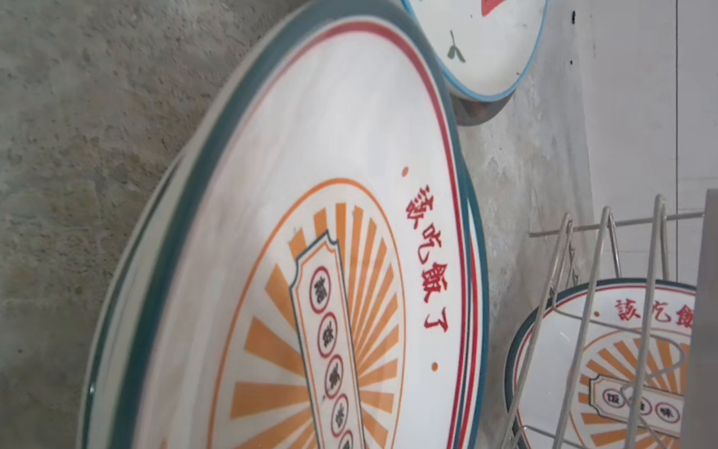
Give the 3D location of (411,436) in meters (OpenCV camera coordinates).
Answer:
(0.021, 0.089, 0.202)

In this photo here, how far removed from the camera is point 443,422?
217mm

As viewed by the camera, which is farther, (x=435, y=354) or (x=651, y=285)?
(x=651, y=285)

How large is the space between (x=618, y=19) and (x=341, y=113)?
1.569 ft

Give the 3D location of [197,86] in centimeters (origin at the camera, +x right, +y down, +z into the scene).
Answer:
(-4.9, -3.8, 12.3)

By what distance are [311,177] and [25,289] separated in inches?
3.23

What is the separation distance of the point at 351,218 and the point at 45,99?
0.10 meters

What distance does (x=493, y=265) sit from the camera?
0.33 m

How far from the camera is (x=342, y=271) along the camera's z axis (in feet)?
0.51

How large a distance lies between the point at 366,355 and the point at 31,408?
117 mm

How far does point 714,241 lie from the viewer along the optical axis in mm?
296

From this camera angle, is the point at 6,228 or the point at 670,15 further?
the point at 670,15

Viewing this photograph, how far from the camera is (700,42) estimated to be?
1.640ft

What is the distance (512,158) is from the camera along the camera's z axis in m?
0.35

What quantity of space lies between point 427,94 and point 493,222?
0.17 meters

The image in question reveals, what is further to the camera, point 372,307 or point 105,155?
point 372,307

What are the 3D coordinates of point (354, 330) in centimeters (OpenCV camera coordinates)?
(-0.3, 3.8, 16.6)

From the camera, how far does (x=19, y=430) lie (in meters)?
0.08

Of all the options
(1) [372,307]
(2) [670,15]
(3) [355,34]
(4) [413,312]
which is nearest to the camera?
(3) [355,34]

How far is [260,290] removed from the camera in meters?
0.12

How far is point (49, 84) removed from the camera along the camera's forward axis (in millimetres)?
89

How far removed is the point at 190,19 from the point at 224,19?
0.01 meters

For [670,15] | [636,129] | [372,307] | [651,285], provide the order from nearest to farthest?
[372,307], [651,285], [670,15], [636,129]
